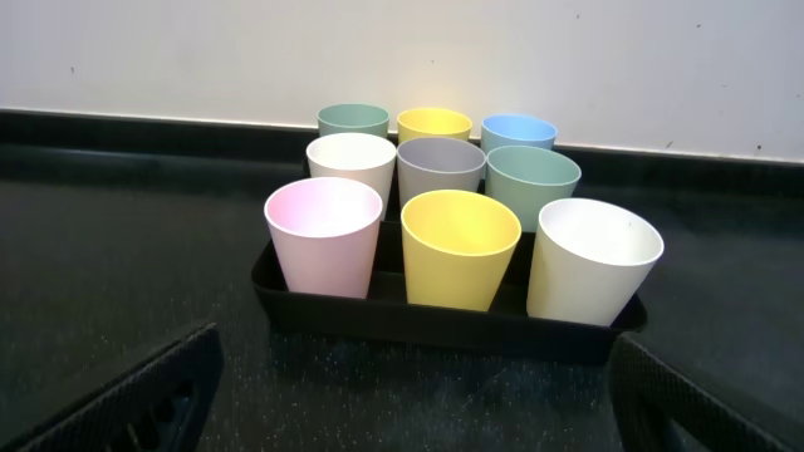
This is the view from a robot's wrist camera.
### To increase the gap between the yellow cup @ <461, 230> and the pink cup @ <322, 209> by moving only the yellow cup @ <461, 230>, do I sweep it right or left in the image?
right

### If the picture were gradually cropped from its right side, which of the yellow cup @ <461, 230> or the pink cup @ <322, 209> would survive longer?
the pink cup

